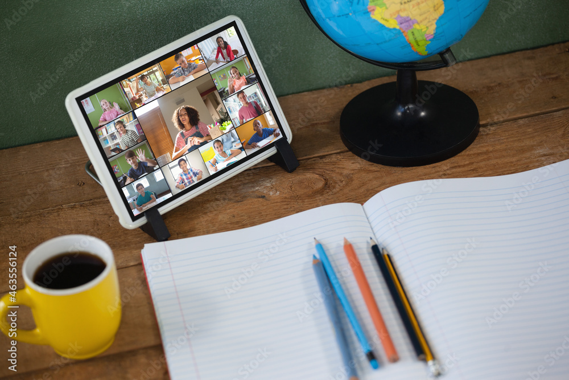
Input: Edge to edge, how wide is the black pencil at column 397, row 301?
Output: 0.7 centimeters
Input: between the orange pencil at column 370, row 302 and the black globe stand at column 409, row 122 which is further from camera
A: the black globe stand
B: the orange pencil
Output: A
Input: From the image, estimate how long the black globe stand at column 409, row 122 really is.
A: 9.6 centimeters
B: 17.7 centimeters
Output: B
